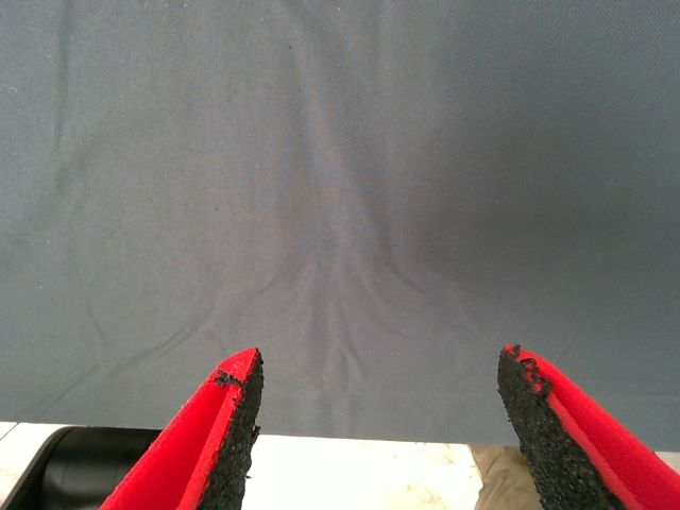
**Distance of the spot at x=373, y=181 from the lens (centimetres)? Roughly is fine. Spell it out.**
twenty-two centimetres

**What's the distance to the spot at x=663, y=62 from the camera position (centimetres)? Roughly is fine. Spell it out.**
nineteen centimetres

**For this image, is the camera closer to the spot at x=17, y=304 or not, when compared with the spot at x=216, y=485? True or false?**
false

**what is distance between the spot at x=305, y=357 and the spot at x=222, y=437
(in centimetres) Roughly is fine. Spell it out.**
twenty-two centimetres

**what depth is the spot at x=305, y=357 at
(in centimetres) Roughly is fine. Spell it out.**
twenty-eight centimetres

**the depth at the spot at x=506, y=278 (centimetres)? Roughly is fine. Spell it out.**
twenty-five centimetres

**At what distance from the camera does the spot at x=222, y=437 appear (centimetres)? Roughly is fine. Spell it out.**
seven centimetres

